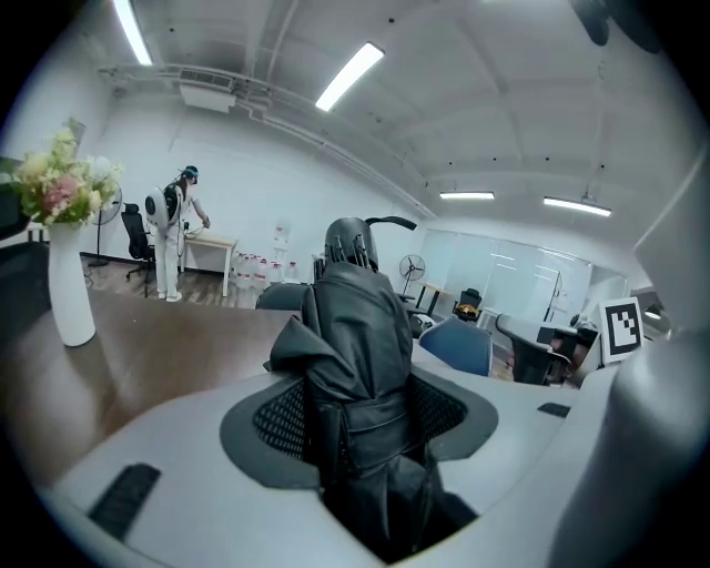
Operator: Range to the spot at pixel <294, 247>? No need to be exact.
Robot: 296 centimetres
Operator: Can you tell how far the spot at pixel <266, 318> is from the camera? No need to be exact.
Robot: 47 centimetres
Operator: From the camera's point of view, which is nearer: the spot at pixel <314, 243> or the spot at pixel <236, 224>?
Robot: The spot at pixel <236, 224>
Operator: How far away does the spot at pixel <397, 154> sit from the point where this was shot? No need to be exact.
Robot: 245 centimetres
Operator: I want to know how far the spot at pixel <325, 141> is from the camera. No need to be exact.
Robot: 217 centimetres
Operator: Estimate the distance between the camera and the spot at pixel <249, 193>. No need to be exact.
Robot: 227 centimetres
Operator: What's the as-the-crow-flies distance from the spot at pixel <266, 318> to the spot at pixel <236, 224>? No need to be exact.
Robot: 270 centimetres
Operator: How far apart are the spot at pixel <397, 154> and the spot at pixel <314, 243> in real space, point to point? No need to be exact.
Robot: 222 centimetres
